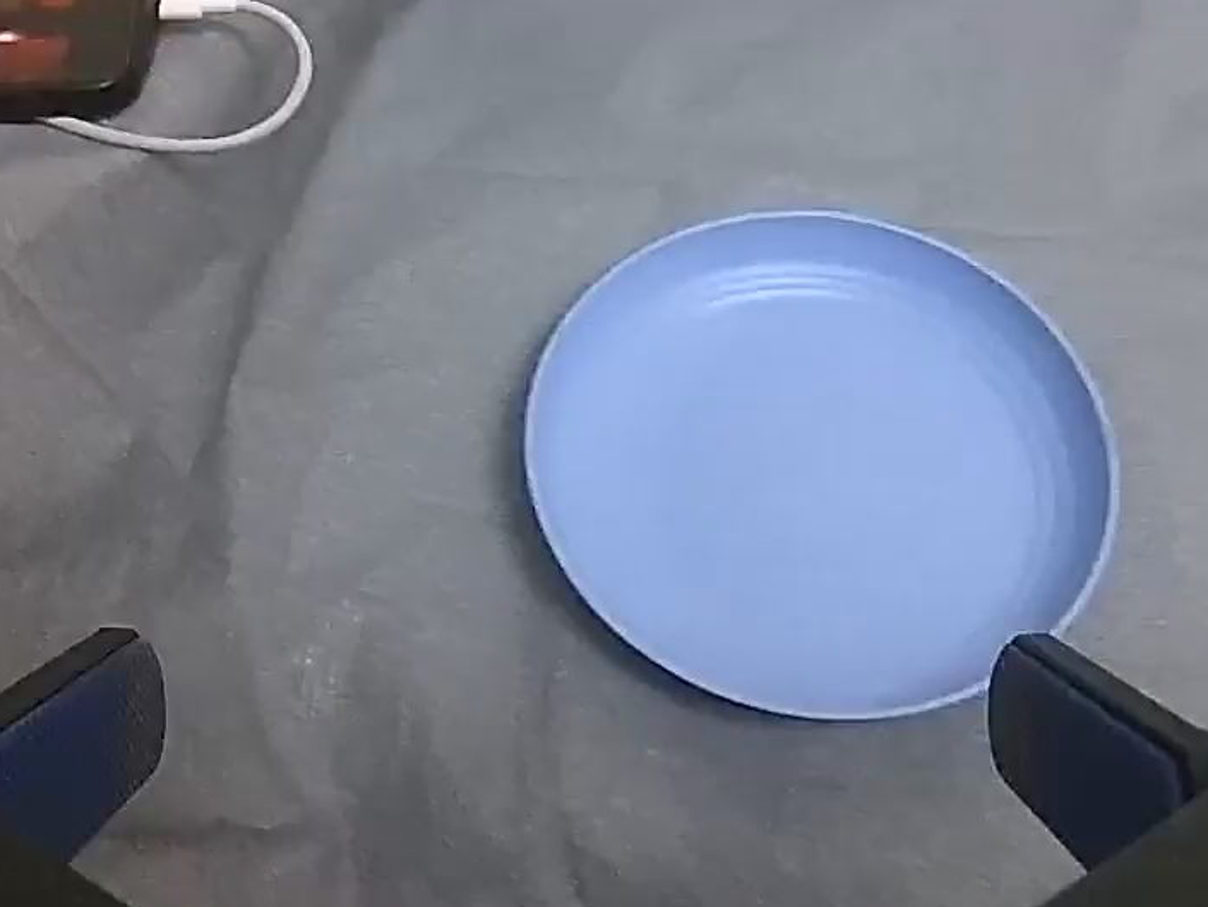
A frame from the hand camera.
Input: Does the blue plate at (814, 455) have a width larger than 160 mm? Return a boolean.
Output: true
